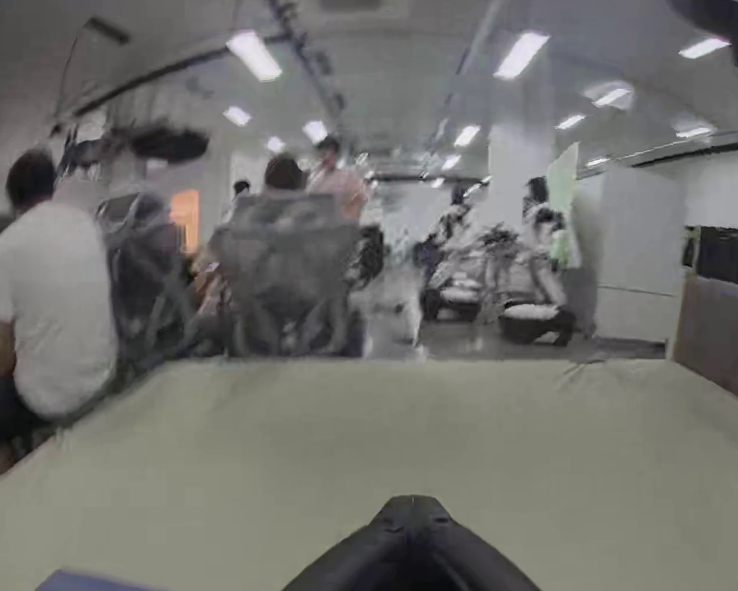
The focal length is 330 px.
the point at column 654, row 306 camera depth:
2501mm
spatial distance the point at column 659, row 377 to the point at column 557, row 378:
399mm
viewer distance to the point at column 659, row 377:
777mm
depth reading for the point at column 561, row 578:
242mm
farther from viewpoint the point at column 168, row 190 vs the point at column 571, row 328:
The point at column 168, row 190
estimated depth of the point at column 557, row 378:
836mm
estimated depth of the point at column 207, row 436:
616mm
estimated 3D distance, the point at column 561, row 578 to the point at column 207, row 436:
683mm
